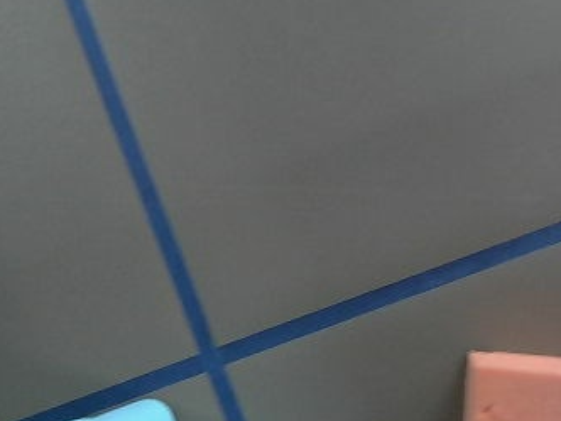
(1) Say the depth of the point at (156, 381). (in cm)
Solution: 41.4 cm from the camera.
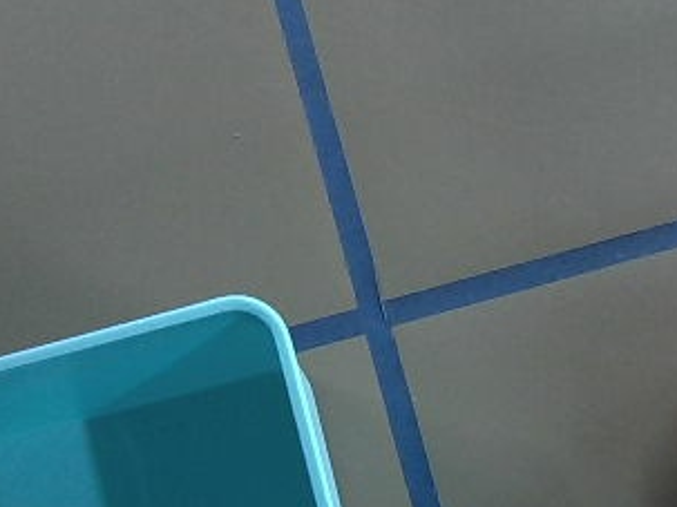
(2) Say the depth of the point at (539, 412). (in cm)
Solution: 36.9 cm from the camera.
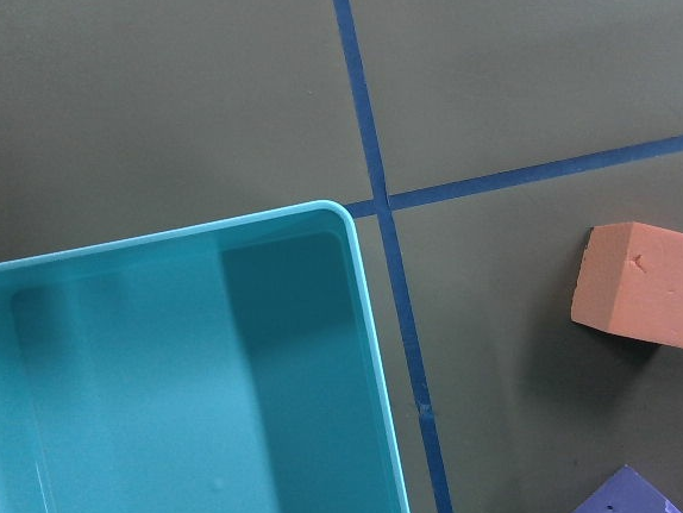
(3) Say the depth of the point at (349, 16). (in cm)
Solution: 35.5 cm from the camera.
